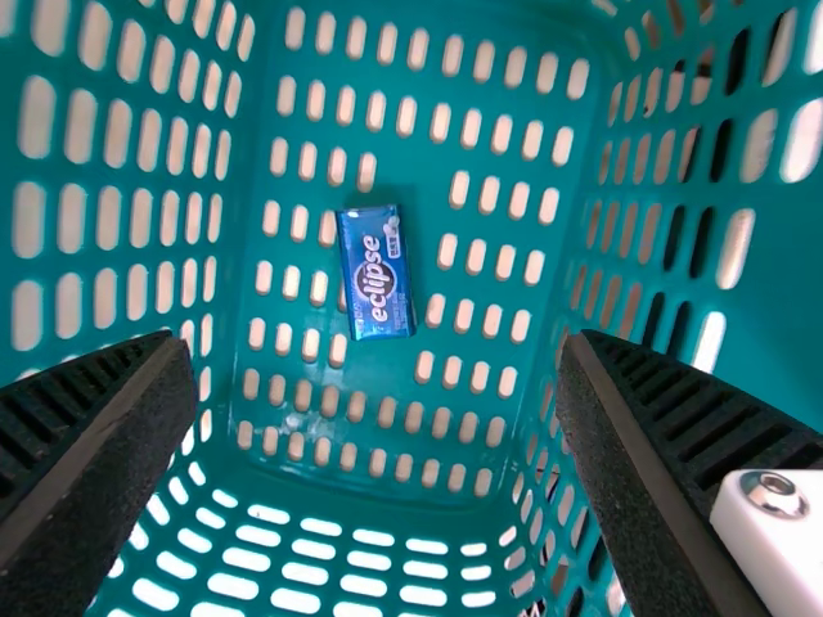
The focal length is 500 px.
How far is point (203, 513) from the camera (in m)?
0.295
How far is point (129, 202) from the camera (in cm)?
21.0
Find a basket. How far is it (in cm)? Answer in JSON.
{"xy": [584, 157], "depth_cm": 28.9}
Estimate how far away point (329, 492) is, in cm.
33.3
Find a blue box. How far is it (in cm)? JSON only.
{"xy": [373, 243], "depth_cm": 28.1}
